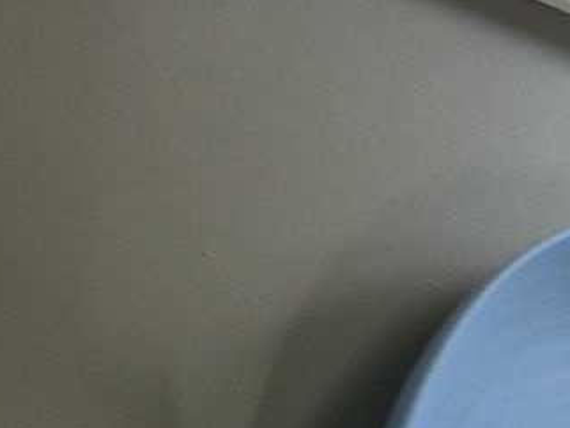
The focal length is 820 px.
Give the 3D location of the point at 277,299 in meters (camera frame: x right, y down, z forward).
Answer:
(-0.002, 0.023, 0.221)

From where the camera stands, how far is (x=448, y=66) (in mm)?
266

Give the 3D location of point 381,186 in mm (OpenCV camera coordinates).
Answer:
(28, -8, 245)

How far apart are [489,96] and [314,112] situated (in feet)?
0.233

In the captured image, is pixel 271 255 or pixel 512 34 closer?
pixel 271 255

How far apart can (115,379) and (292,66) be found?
0.100 m

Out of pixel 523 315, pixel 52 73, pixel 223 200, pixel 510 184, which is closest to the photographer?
pixel 52 73

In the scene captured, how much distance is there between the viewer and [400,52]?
0.256 meters

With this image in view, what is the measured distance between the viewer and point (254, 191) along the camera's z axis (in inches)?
8.71

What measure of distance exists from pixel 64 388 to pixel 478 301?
109 millimetres

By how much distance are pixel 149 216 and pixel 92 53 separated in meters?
0.043

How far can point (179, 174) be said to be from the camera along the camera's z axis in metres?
0.210

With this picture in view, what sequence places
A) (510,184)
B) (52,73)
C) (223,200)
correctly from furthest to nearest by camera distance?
1. (510,184)
2. (223,200)
3. (52,73)

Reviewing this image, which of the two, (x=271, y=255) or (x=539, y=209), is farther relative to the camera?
(x=539, y=209)

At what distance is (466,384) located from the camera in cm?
23.6

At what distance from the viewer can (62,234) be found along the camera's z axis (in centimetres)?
19.1

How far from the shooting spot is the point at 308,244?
22.9 cm

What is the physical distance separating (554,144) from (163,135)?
0.147 m

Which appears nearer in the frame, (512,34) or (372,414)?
(372,414)

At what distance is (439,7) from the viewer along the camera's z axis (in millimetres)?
267

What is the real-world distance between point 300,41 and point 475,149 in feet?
0.233

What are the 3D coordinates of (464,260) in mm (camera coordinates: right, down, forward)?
(55, 14, 258)

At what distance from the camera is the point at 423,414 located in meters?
0.221
